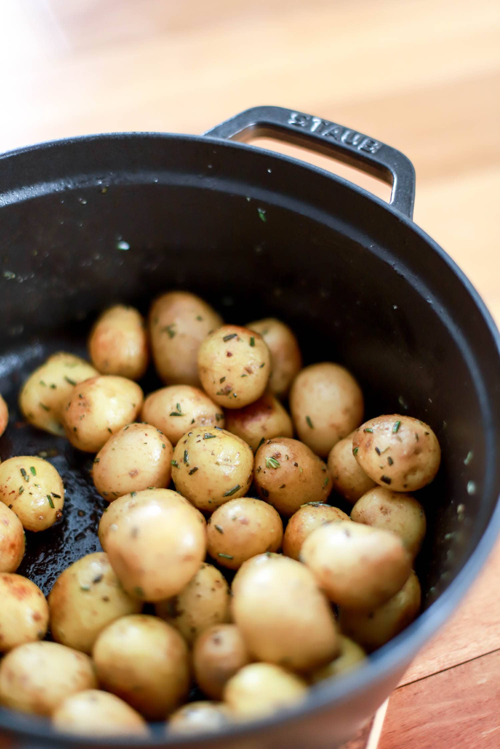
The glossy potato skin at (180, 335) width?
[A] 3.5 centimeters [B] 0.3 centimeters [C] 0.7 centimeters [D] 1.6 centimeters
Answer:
[A] 3.5 centimeters
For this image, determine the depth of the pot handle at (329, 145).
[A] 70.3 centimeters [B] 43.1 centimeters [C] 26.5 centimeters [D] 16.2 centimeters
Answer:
[B] 43.1 centimeters
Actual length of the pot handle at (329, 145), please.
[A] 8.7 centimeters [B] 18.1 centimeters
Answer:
[A] 8.7 centimeters
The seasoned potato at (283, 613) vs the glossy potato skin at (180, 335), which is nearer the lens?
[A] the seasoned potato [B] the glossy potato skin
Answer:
[A] the seasoned potato
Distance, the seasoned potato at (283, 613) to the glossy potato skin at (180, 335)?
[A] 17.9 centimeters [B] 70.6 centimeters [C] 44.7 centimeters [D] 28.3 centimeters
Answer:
[A] 17.9 centimeters
